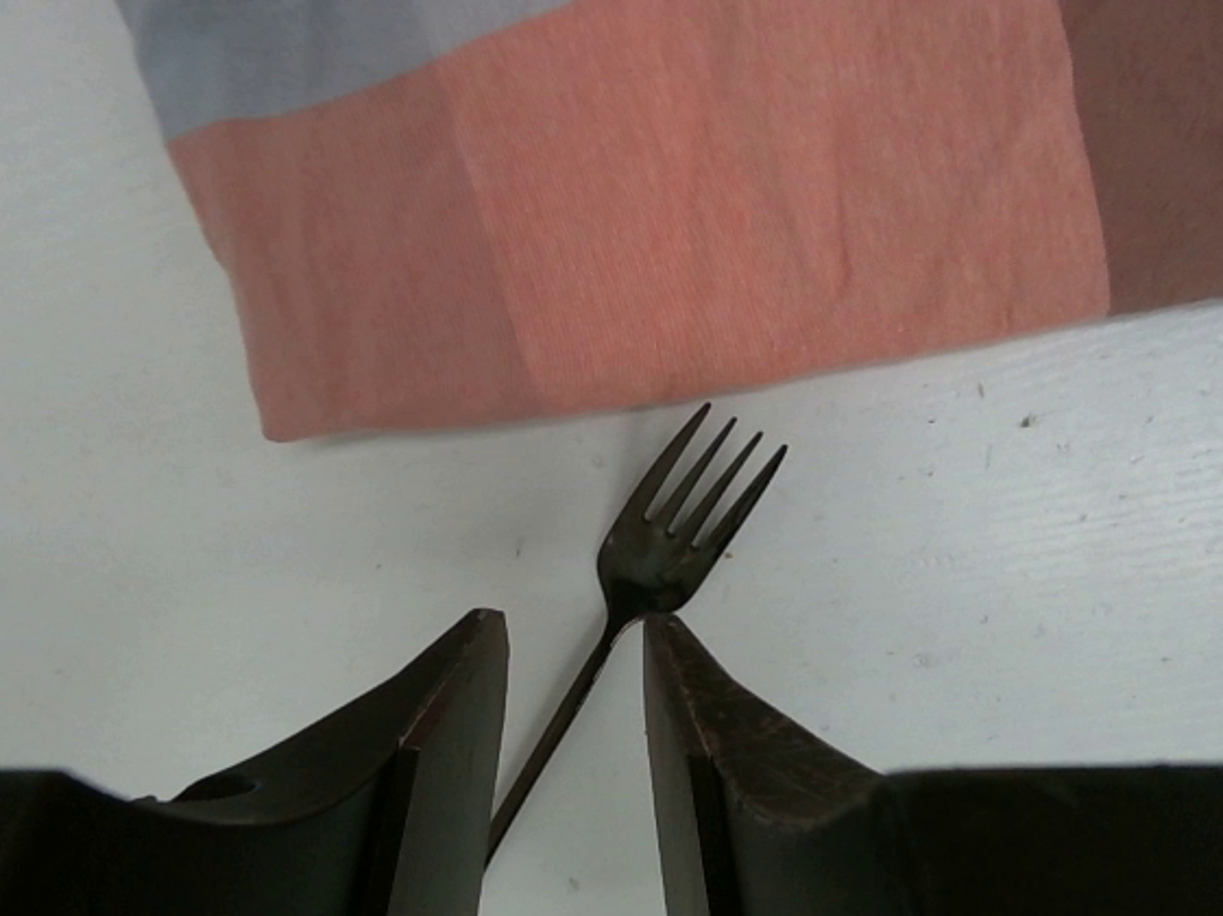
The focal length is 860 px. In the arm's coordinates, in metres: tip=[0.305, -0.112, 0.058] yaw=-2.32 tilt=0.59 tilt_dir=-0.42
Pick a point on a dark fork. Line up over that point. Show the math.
Dark fork: at (650, 565)
Going straight down, the gripper lands at: (618, 542)
Offset right in the image ≈ 0.007 m
Offset up in the image ≈ -0.004 m
Image right, in the arm's axes = (cos(yaw), sin(yaw)) = (cos(-2.32), sin(-2.32)) = (-0.681, -0.732)
Image up, in the arm's axes = (-sin(yaw), cos(yaw)) = (0.732, -0.681)
Move = offset right × image right + offset up × image up = 0.007 × (-0.681, -0.732) + (-0.004) × (0.732, -0.681) = (-0.008, -0.002) m
New position = tip + move = (0.305, -0.112) + (-0.008, -0.002) = (0.297, -0.114) m
Length of the move = √((-0.008)² + (-0.002)²) = 0.008 m
Lined up before the move (within 0.02 m)? 0.008 < 0.02, so yes
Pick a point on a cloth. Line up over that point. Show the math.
Cloth: at (480, 212)
Going straight down, the gripper lands at: (618, 542)
Offset right in the image ≈ -0.025 m
Offset up in the image ≈ 0.070 m
Image right, in the arm's axes = (cos(yaw), sin(yaw)) = (cos(-2.32), sin(-2.32)) = (-0.681, -0.732)
Image up, in the arm's axes = (-sin(yaw), cos(yaw)) = (0.732, -0.681)
Move = offset right × image right + offset up × image up = -0.025 × (-0.681, -0.732) + 0.070 × (0.732, -0.681) = (0.068, -0.029) m
New position = tip + move = (0.305, -0.112) + (0.068, -0.029) = (0.373, -0.141) m
Length of the move = √(0.068² + (-0.029)²) = 0.074 m
Lined up before the move (within 0.02 m)? 0.074 ≥ 0.02, so no
